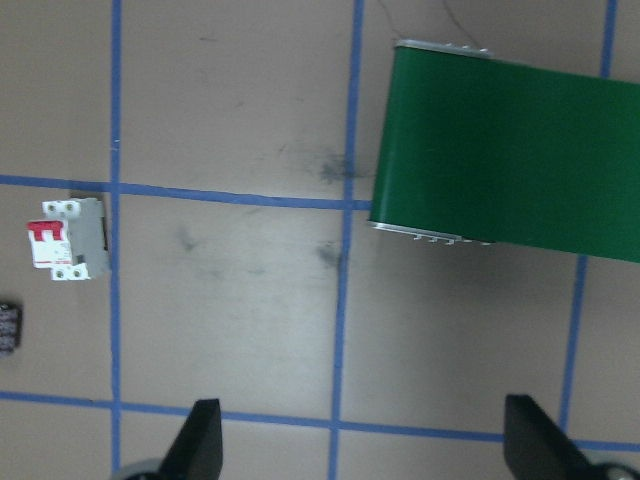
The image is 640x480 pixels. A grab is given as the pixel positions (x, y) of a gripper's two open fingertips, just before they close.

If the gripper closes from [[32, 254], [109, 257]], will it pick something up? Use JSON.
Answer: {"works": true}

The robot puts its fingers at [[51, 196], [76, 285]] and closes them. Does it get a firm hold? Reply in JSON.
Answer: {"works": true}

